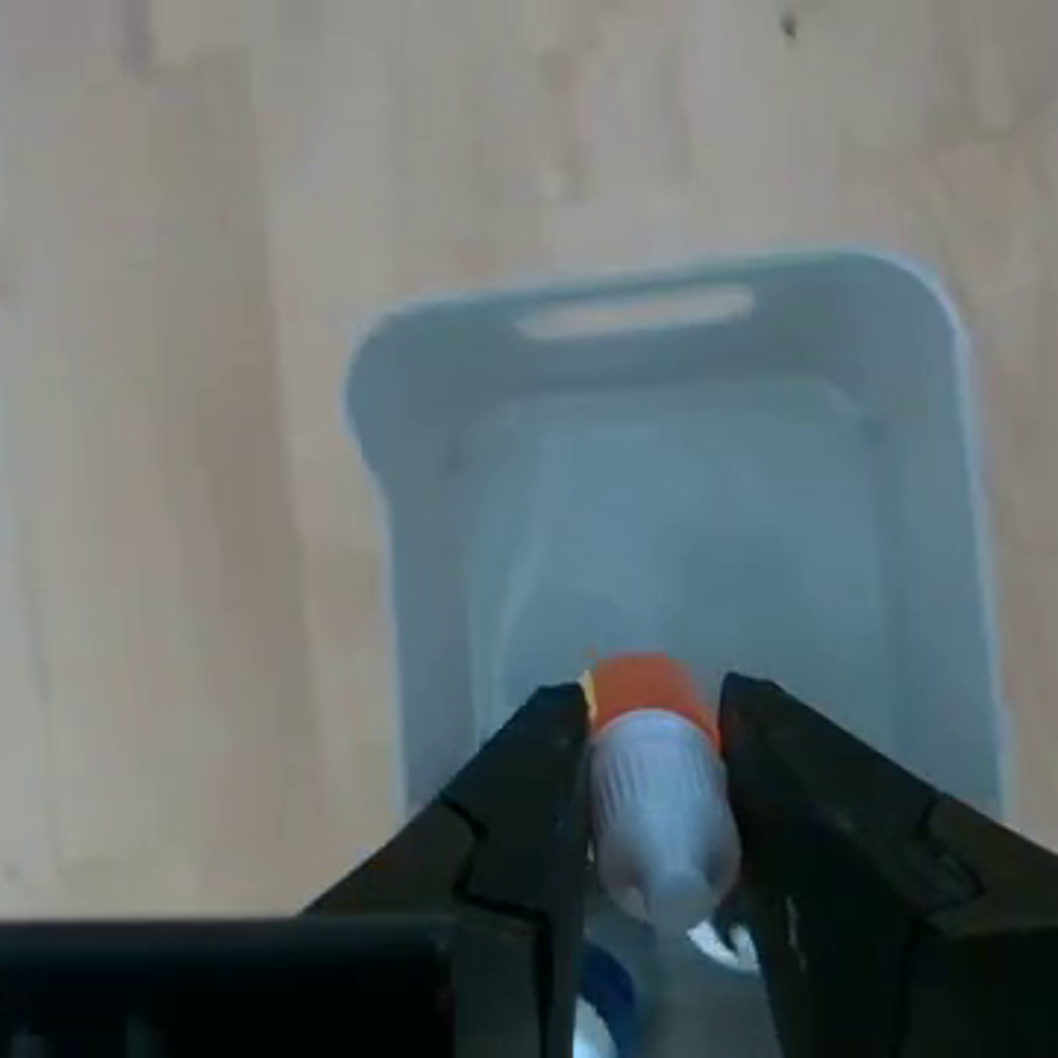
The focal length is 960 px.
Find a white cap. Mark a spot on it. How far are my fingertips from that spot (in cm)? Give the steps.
Where the fingertips would meet: pixel (645, 708), depth: about 11.0 cm
White cap: pixel (656, 774), depth: about 8.9 cm
Ahead = object depth - fingertip depth = 8.9 - 11.0 = -2.1 cm
Right of the fingertips: about -0.1 cm
Down from the fingertips: about 0.3 cm
Distance = sqrt(ahead^2 + right^2 + down^2) = sqrt((-2.1)^2 + (-0.1)^2 + 0.3^2) = 2.1 cm
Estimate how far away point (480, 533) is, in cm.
28.6
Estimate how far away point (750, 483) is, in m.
0.273
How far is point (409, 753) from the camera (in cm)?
23.3
